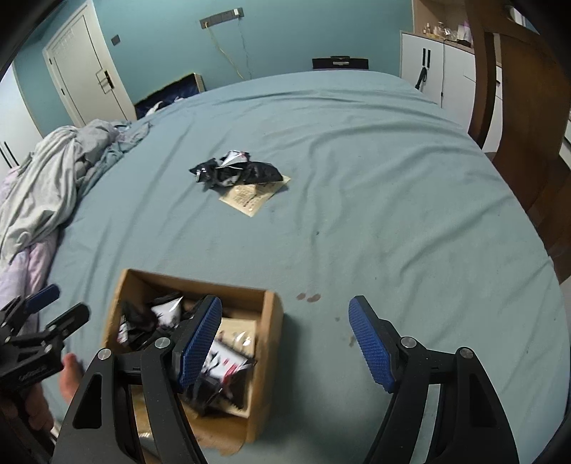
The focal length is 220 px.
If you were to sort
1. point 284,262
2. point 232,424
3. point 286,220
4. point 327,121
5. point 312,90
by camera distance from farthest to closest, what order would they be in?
point 312,90
point 327,121
point 286,220
point 284,262
point 232,424

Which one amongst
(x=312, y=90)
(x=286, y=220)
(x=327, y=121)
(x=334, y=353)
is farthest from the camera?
(x=312, y=90)

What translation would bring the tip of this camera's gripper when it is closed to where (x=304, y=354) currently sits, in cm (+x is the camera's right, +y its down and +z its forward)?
(1.9, 7.6, 7.3)

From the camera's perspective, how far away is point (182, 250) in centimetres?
29.5

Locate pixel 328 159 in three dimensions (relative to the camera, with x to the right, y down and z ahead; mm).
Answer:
(74, -140, 352)

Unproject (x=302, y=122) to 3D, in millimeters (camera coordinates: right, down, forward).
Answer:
(39, -263, 438)

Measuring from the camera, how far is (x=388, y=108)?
44.0 cm

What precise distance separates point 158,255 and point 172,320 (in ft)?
0.42

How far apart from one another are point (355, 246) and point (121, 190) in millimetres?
536

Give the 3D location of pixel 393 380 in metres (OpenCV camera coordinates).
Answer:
(0.038, 0.048, 0.059)

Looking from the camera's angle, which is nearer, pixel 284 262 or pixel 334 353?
pixel 334 353

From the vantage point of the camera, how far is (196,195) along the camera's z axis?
35.5 cm

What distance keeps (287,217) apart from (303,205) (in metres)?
0.03

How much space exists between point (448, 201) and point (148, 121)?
3.485 feet

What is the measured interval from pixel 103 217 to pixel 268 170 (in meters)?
0.41

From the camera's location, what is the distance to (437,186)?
28.7cm

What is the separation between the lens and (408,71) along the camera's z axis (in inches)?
43.04

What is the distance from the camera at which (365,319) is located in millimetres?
92

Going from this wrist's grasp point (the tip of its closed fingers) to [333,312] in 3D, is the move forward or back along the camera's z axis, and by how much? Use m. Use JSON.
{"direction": "forward", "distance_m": 0.092}

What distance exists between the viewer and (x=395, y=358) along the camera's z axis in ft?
0.21

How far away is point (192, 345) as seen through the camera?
0.07 meters

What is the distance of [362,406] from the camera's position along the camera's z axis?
0.529 feet

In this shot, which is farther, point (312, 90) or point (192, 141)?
point (312, 90)

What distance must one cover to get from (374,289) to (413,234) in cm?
9.5

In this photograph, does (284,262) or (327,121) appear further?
(327,121)

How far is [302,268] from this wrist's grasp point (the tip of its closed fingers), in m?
0.13

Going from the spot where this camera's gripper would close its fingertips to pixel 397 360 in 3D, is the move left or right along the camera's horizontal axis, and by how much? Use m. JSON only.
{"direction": "right", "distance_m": 0.041}
